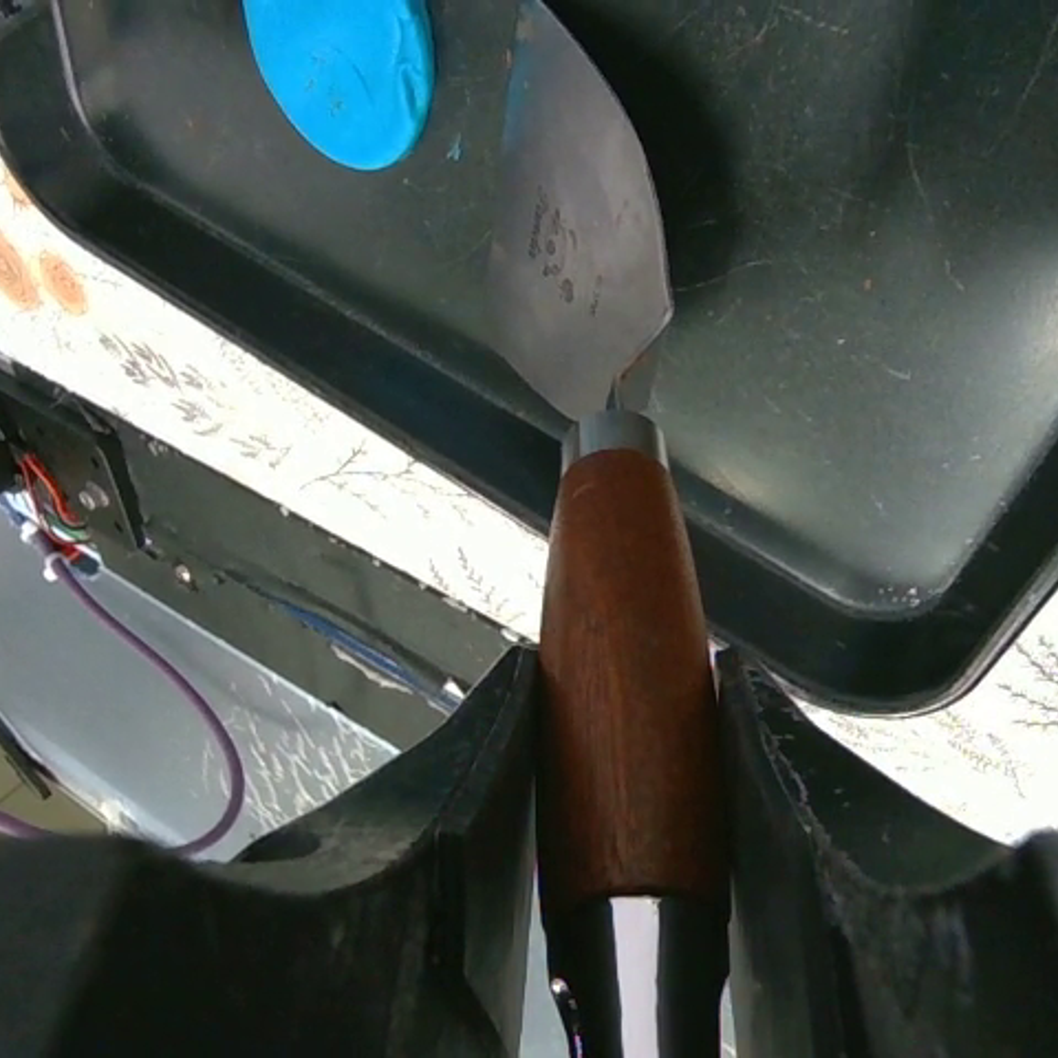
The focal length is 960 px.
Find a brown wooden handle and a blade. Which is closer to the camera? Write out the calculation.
Brown wooden handle: pixel (629, 787), depth ≈ 11.3 cm
Blade: pixel (576, 243), depth ≈ 21.3 cm
Depths: 11.3 < 21.3
Closer: brown wooden handle
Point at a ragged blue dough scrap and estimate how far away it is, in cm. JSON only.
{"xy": [342, 49], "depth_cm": 23.3}
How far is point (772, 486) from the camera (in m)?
0.25
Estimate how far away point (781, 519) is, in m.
0.25
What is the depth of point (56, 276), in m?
0.38
